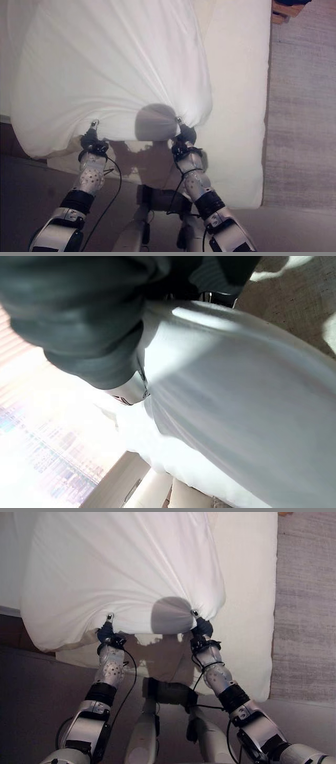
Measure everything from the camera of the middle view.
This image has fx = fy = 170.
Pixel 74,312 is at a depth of 4.3 in.
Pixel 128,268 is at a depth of 4.2 in.
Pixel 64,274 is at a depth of 3.6 in.
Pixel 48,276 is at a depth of 3.6 in.
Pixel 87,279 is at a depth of 3.8 in.
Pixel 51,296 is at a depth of 3.9 in.
